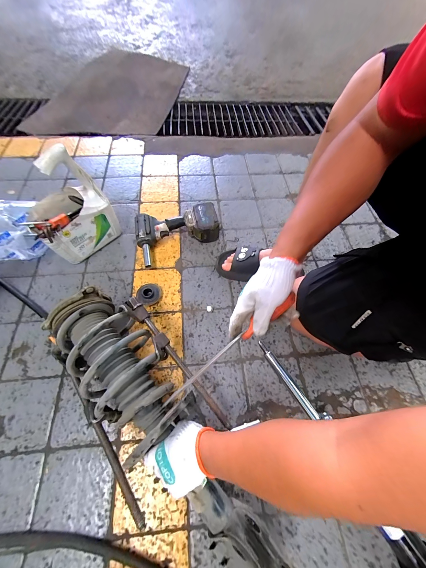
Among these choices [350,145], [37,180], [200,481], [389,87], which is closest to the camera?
[389,87]

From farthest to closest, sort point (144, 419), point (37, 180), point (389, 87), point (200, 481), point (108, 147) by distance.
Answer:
1. point (108, 147)
2. point (37, 180)
3. point (144, 419)
4. point (200, 481)
5. point (389, 87)

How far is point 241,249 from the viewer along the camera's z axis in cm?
66.8

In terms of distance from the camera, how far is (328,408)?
0.542 metres

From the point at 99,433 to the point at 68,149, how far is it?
1236 mm

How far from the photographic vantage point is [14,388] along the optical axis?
54.3 centimetres

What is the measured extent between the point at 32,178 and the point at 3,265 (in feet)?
1.586

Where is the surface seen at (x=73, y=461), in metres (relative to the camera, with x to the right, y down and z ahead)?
(-0.308, 0.393, 0.476)

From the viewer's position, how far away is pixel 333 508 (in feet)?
0.631

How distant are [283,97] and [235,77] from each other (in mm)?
364

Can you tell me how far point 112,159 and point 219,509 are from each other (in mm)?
1250

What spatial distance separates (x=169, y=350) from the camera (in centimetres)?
48.7

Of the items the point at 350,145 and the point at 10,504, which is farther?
the point at 10,504

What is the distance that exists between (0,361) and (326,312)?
80.4 cm

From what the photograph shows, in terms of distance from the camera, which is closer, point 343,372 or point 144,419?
point 144,419

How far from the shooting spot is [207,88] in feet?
4.632

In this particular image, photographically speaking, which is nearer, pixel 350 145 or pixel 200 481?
pixel 350 145

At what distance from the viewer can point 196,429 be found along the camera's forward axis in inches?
15.30

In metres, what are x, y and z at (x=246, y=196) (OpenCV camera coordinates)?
(0.134, -0.356, 0.873)

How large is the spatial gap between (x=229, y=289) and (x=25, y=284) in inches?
25.53

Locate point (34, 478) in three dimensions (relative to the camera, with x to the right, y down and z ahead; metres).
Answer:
(-0.382, 0.418, 0.461)

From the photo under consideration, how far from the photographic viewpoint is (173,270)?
708 millimetres

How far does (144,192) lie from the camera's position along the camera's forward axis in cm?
87.9
